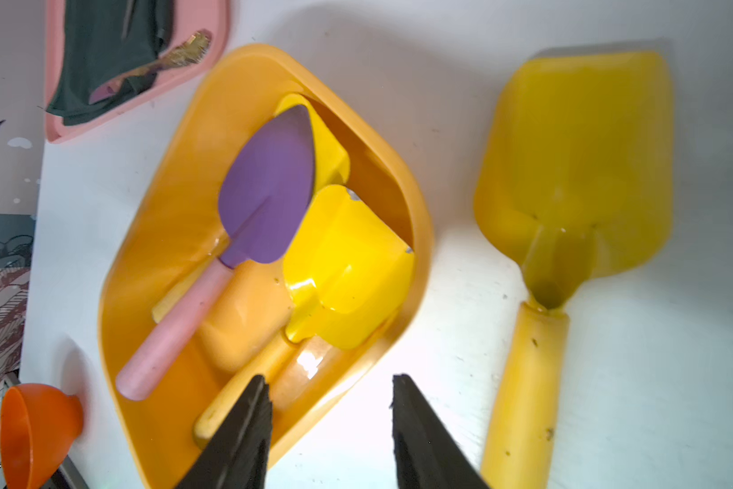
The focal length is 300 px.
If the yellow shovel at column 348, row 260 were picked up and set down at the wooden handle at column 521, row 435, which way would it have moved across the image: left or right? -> right
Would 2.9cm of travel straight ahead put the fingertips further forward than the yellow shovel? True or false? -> false
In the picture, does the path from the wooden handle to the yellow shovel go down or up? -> up
